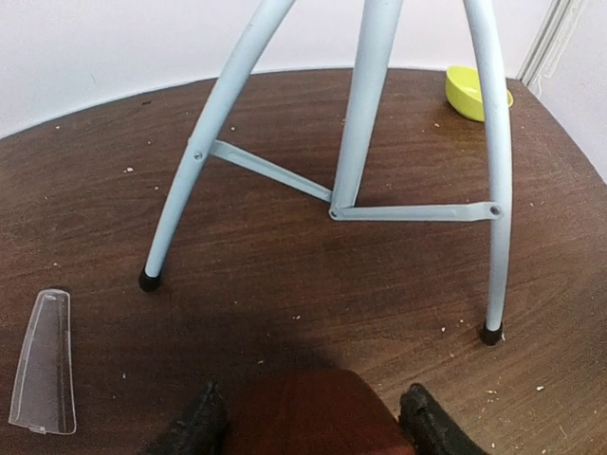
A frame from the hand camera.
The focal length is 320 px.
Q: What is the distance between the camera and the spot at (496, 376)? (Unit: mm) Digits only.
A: 240
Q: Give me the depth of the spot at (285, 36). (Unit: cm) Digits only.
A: 43.5
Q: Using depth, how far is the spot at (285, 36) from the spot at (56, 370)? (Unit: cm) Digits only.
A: 52.9
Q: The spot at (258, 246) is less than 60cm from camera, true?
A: Yes.
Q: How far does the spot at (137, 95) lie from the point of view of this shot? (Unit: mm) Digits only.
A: 419
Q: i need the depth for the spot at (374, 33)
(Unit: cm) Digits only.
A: 13.9
